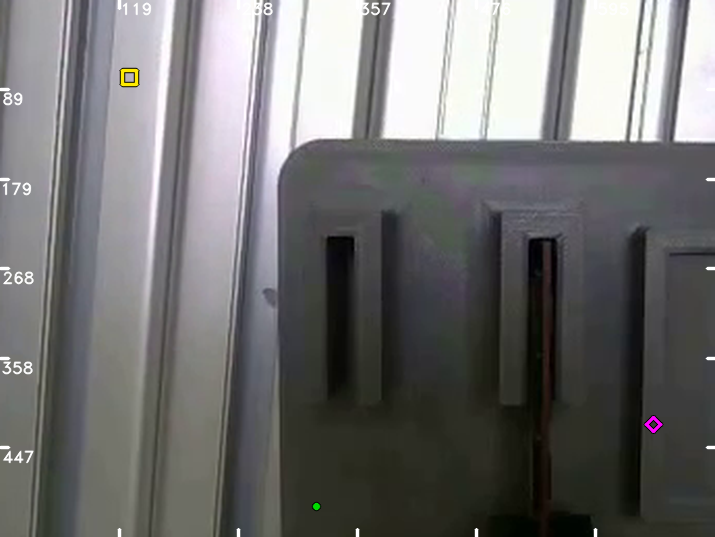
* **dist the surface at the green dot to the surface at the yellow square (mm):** 97
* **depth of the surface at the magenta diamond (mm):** 154
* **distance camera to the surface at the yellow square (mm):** 180
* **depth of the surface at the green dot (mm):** 169
